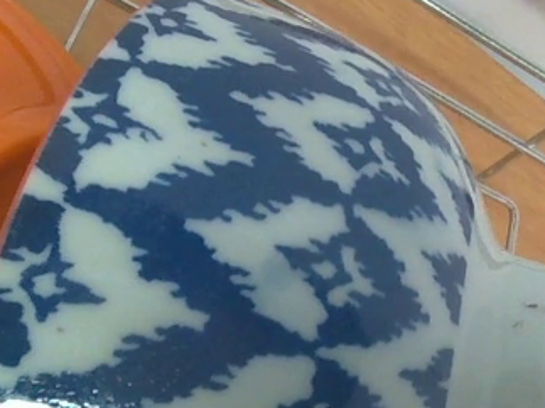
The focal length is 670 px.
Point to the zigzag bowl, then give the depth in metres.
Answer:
[243,339], 0.061 metres

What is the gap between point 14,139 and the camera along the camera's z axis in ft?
0.280

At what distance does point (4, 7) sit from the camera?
4.29 inches

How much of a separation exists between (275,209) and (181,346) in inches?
0.63

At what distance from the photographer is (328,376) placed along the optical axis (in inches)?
2.49

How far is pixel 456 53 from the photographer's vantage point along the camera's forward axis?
12.46 inches

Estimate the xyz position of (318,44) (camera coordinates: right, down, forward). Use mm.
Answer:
(6, -20, 85)

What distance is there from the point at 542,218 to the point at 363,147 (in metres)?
0.259

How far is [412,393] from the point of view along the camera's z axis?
0.067m

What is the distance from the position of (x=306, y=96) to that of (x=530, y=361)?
0.137ft

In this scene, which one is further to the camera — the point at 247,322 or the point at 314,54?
the point at 314,54

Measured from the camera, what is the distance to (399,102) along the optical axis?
85 mm

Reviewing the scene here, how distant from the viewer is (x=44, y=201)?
0.061m

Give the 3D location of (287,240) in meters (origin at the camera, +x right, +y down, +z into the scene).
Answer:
(0.001, 0.004, 0.065)

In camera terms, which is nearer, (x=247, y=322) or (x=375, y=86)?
(x=247, y=322)

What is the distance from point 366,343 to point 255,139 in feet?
0.077

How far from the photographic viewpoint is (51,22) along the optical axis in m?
0.237
